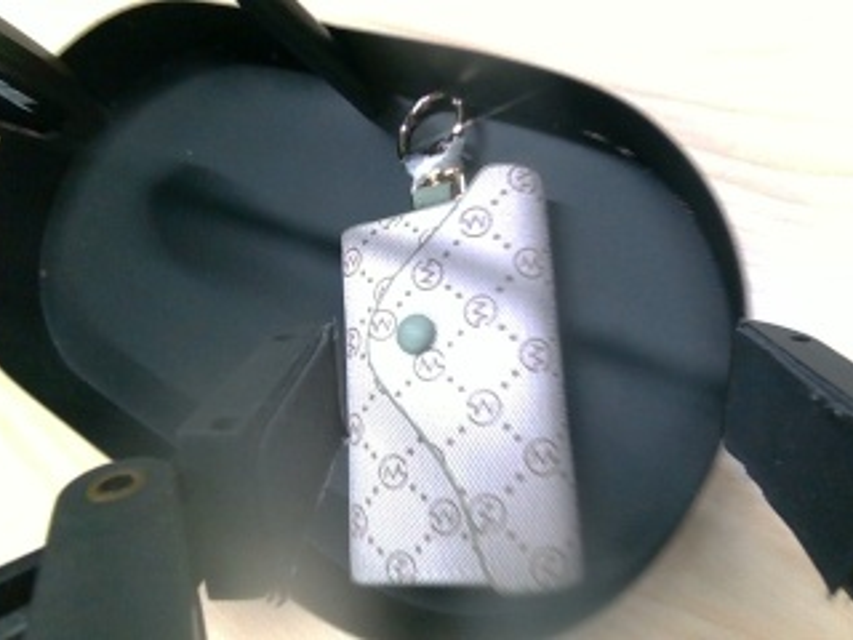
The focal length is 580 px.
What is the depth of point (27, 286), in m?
0.247
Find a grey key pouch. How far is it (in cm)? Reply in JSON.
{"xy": [457, 388], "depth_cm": 14.8}
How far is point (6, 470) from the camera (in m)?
0.234
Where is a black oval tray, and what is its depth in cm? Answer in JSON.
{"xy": [78, 281], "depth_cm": 24.6}
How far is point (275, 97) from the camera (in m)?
0.226
